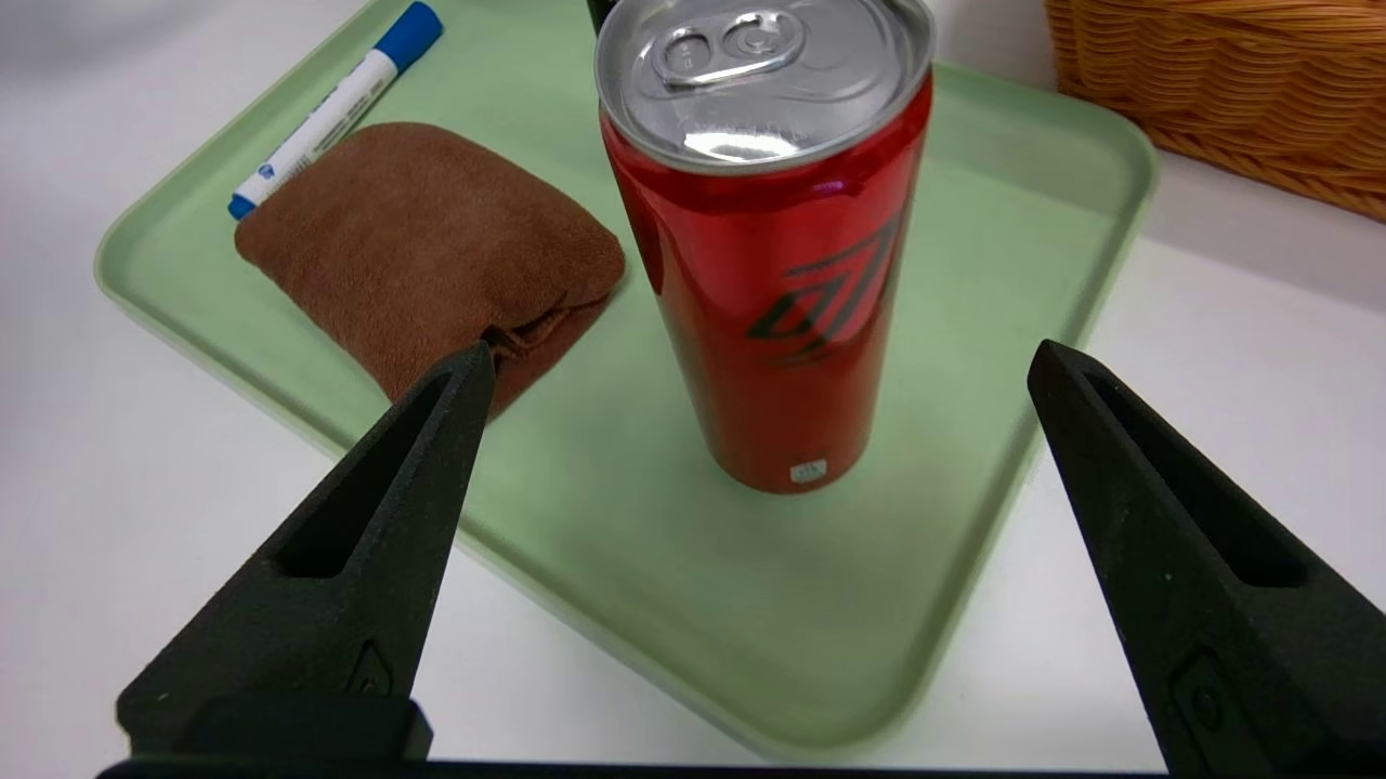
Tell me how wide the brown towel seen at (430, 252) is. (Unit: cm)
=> 11.3 centimeters
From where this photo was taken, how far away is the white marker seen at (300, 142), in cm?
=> 31.8 centimeters
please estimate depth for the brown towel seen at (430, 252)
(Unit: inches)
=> 9.1 inches
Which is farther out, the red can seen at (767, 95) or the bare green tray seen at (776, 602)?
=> The bare green tray
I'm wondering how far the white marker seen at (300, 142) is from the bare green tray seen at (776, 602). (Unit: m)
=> 0.291 meters
